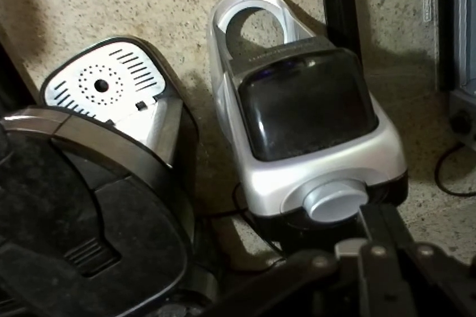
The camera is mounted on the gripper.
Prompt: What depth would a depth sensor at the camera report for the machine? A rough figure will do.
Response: 25 cm

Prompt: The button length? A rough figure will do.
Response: 4 cm

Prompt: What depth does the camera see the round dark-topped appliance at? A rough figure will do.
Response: 34 cm

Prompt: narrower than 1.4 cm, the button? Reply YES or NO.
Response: NO

